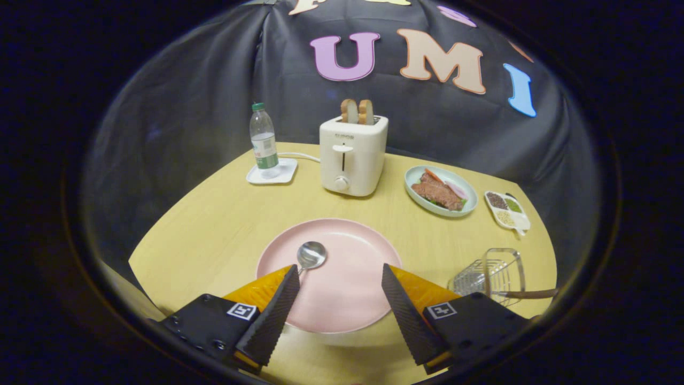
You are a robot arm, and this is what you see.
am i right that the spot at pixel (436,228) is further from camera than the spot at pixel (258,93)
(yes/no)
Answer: No.
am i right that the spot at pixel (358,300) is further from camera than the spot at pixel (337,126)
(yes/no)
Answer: No.
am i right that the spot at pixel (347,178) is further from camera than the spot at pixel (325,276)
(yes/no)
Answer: Yes.
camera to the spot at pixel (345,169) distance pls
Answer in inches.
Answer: 14.0 inches.
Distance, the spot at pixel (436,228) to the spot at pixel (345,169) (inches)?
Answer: 9.3 inches.
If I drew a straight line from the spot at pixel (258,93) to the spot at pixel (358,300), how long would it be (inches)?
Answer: 40.2 inches.
